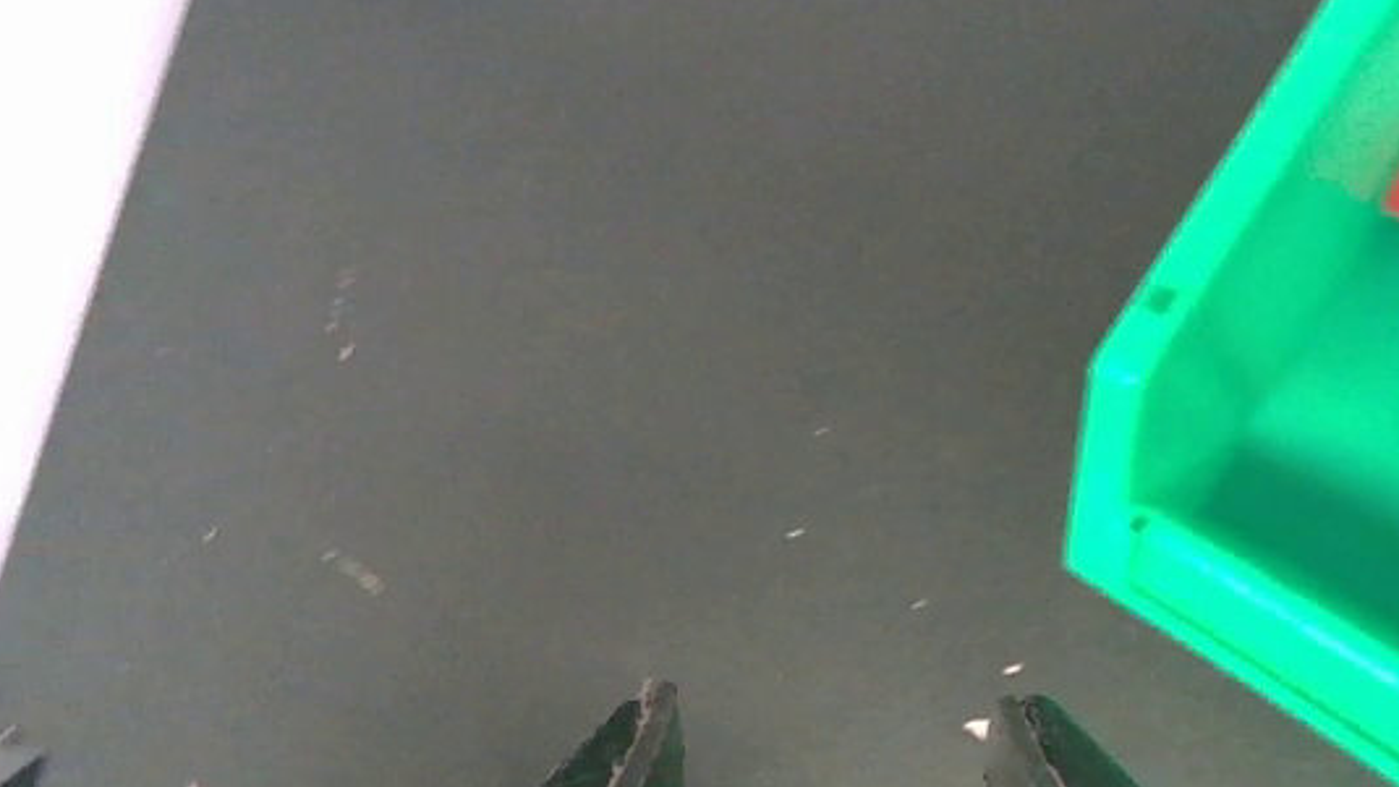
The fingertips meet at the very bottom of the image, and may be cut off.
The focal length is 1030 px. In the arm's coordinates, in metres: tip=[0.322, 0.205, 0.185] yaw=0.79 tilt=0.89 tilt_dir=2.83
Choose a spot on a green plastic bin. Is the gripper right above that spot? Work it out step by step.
Green plastic bin: pixel (1366, 456)
Spot straight below the gripper: (1199, 733)
Gap right in the picture ≈ 0.045 m
Gap up in the picture ≈ 0.061 m
Picture right, in the arm's axes = (cos(yaw), sin(yaw)) = (cos(0.79), sin(0.79)) = (0.704, 0.710)
Picture up, in the arm's axes = (-sin(yaw), cos(yaw)) = (-0.710, 0.704)
Move = gap right × picture right + gap up × picture up = 0.045 × (0.704, 0.710) + 0.061 × (-0.710, 0.704) = (-0.012, 0.075) m
New position = tip + move = (0.322, 0.205) + (-0.012, 0.075) = (0.310, 0.280) m
Length of the move = √((-0.012)² + 0.075²) = 0.076 m
Lined up (within 0.02 m)? 0.076 ≥ 0.02, so no
